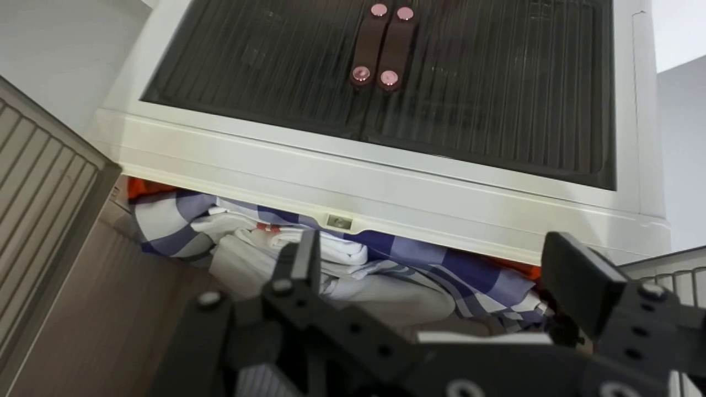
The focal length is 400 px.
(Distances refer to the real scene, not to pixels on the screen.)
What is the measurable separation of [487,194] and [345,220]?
0.358ft

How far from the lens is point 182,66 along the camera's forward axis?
1.166ft

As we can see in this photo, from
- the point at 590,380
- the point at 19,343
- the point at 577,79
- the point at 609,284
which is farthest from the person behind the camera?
the point at 577,79

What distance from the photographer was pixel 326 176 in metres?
0.313

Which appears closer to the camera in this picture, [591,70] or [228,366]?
[228,366]

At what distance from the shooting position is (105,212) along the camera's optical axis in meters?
0.361

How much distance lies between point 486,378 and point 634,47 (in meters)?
0.385

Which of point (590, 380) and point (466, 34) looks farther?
point (466, 34)

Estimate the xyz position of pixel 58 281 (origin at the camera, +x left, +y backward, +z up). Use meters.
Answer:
(0.223, -0.306, -0.063)

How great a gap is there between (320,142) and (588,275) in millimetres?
229

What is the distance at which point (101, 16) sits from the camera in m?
0.743

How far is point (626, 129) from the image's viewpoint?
32.0 cm

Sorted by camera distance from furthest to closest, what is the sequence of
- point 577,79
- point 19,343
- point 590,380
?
1. point 577,79
2. point 19,343
3. point 590,380

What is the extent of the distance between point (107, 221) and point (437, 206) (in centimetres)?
29.5

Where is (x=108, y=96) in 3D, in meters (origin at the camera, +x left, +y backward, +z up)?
(0.207, -0.344, 0.087)

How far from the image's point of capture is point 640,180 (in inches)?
11.85

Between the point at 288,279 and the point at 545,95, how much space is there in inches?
11.93

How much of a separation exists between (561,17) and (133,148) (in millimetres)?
387

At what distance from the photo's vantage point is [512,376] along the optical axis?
86 millimetres

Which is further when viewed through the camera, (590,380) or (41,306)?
(41,306)

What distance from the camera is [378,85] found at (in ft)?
1.121

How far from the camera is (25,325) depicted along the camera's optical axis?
0.293m

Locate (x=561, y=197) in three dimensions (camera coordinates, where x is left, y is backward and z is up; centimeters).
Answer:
(-15.4, -30.0, 0.1)
